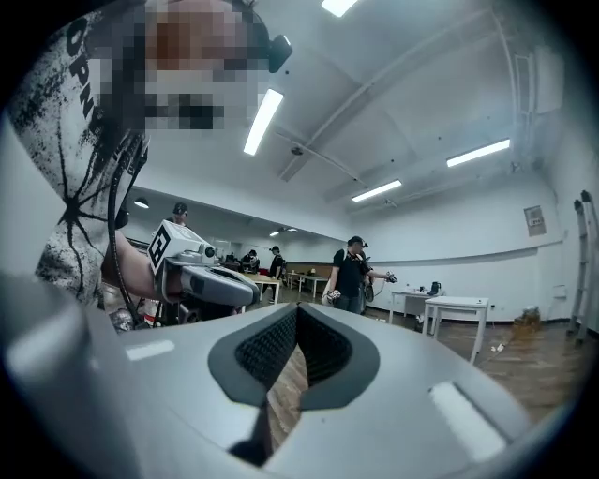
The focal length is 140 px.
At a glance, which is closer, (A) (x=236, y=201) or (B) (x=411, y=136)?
(B) (x=411, y=136)

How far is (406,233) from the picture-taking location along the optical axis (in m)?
3.273

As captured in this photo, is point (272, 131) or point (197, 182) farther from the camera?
point (197, 182)

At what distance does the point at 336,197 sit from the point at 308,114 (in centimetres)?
257.7

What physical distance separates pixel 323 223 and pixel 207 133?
386.9 centimetres

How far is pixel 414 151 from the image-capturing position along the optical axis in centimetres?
199.4

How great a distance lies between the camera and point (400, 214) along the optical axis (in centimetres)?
348.4

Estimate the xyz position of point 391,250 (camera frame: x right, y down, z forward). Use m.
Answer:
(2.575, 0.328, 3.541)

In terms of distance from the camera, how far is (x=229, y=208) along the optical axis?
10.123ft

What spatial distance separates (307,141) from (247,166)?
165.8 centimetres

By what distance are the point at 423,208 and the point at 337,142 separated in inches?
111.55

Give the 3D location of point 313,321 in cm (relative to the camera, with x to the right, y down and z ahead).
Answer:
(0.9, 5.4, 8.6)

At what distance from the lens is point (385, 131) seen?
1.852 meters

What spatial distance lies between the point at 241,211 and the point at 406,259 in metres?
4.369

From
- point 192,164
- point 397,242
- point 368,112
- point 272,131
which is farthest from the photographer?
point 397,242

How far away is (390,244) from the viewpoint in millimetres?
3592

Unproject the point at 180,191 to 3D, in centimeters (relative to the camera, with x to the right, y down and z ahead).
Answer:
(-267.7, -105.6, 252.5)

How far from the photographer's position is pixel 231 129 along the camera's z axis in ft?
7.156

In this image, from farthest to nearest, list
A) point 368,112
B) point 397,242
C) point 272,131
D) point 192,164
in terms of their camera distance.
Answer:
point 397,242, point 192,164, point 272,131, point 368,112

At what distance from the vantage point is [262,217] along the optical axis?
3.457 meters

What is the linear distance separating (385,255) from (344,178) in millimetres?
2429

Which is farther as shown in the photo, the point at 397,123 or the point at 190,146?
the point at 190,146

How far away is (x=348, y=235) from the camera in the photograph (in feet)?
16.076
